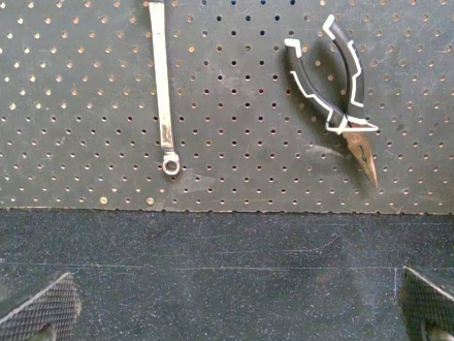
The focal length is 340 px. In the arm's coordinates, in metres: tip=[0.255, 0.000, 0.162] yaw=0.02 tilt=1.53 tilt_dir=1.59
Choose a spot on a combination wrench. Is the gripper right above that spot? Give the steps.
Combination wrench: at (160, 78)
Where the gripper would land: below the image
Offset right in the image ≈ -0.082 m
Offset up in the image ≈ 0.243 m
Image right, in the arm's axes = (cos(yaw), sin(yaw)) = (cos(0.02), sin(0.02)) = (1.000, 0.020)
Image up, in the arm's axes = (-sin(yaw), cos(yaw)) = (-0.020, 1.000)
Move = offset right × image right + offset up × image up = -0.082 × (1.000, 0.020) + 0.243 × (-0.020, 1.000) = (-0.087, 0.241) m
New position = tip + move = (0.255, 0.000) + (-0.087, 0.241) = (0.168, 0.241) m
Distance to move = √((-0.087)² + 0.241²) = 0.256 m
Lined up (within 0.02 m)? 0.256 ≥ 0.02, so no
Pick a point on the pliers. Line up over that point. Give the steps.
Pliers: at (355, 84)
Where the gripper would land: below the image
Offset right in the image ≈ 0.093 m
Offset up in the image ≈ 0.226 m
Image right, in the arm's axes = (cos(yaw), sin(yaw)) = (cos(0.02), sin(0.02)) = (1.000, 0.020)
Image up, in the arm's axes = (-sin(yaw), cos(yaw)) = (-0.020, 1.000)
Move = offset right × image right + offset up × image up = 0.093 × (1.000, 0.020) + 0.226 × (-0.020, 1.000) = (0.088, 0.228) m
New position = tip + move = (0.255, 0.000) + (0.088, 0.228) = (0.343, 0.228) m
Distance to move = √(0.088² + 0.228²) = 0.244 m
Lined up before the move (within 0.02 m)? 0.244 ≥ 0.02, so no
